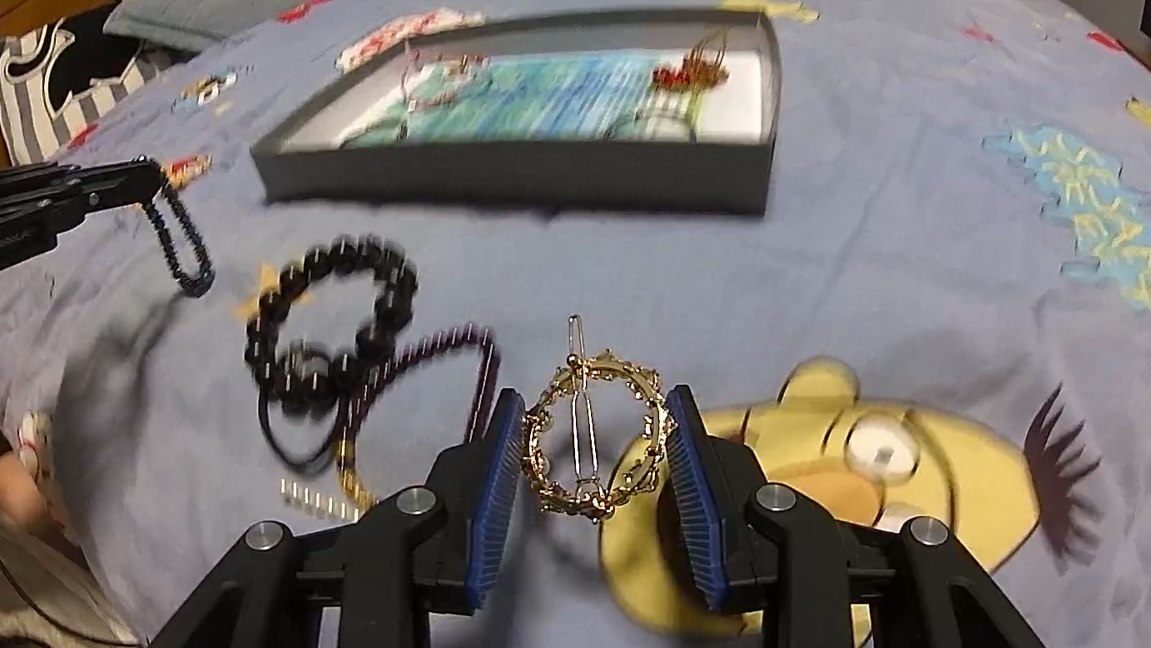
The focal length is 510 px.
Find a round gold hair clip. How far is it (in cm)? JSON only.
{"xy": [589, 498], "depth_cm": 10.9}
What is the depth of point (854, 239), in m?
0.179
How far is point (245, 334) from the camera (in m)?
0.199
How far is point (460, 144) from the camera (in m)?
0.208
